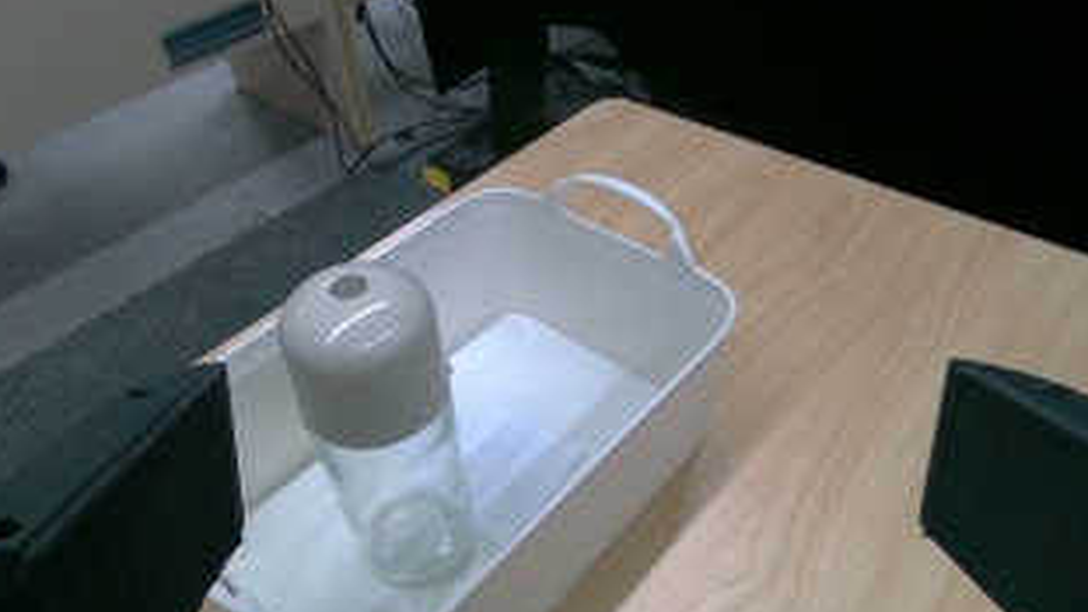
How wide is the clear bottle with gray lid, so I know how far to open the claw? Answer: 2.1 in.
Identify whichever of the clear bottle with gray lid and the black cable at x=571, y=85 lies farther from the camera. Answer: The black cable.
